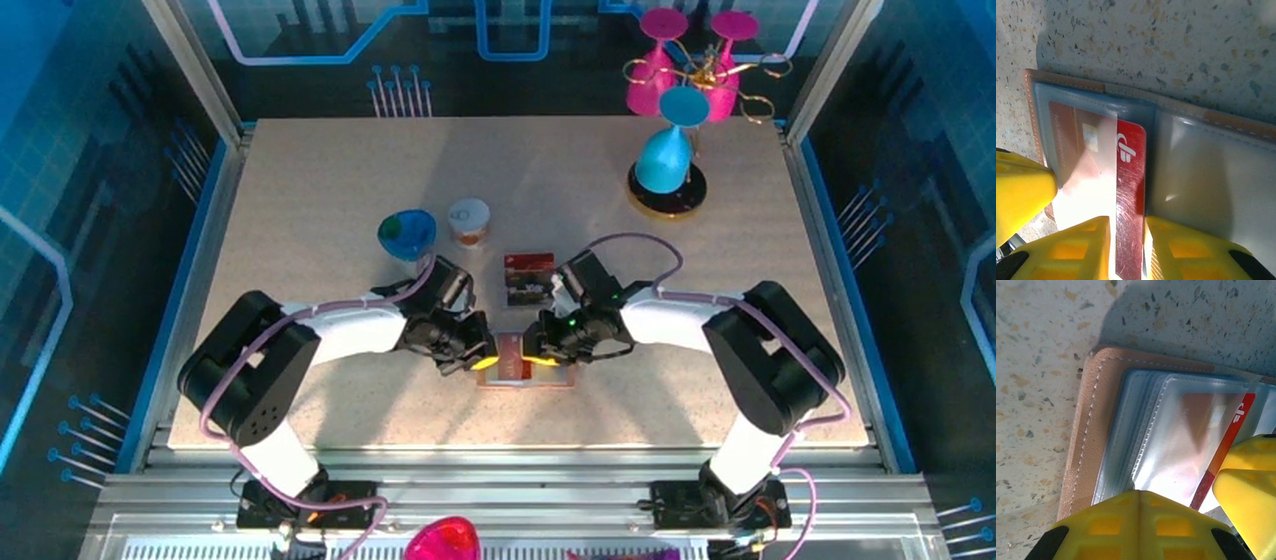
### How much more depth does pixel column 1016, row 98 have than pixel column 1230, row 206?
~7.9cm.

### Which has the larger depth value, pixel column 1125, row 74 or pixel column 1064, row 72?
Pixel column 1064, row 72.

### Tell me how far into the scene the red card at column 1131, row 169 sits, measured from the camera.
~8.4cm.

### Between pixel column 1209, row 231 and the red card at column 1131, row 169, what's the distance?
~3.3cm.

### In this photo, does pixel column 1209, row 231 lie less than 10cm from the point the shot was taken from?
Yes.

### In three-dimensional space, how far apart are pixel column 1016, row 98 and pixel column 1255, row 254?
~15.2cm.

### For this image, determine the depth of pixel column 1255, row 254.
~6.6cm.

